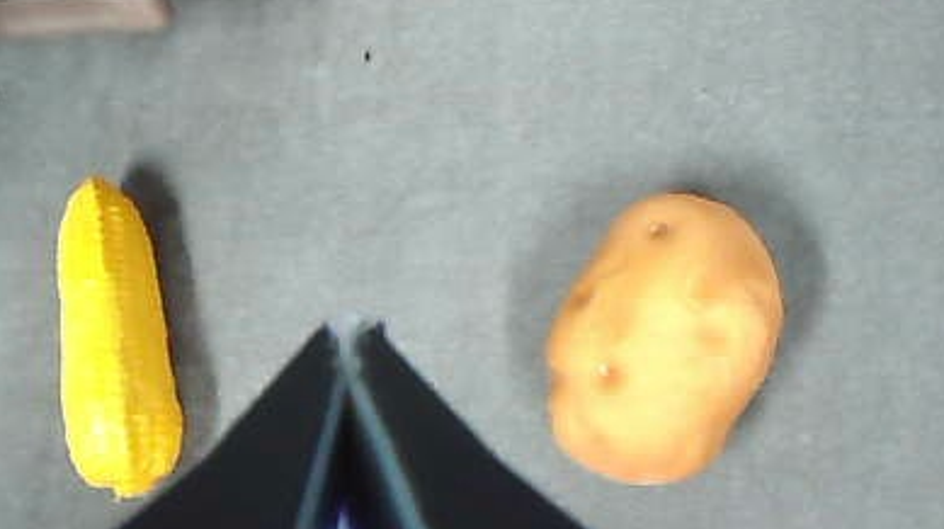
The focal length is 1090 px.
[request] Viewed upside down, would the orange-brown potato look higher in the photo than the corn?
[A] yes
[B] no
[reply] B
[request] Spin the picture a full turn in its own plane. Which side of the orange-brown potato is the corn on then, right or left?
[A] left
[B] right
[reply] A
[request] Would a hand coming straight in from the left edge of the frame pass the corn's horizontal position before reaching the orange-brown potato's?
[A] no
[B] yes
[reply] B
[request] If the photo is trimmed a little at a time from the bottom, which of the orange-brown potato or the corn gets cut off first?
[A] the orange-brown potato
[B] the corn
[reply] B
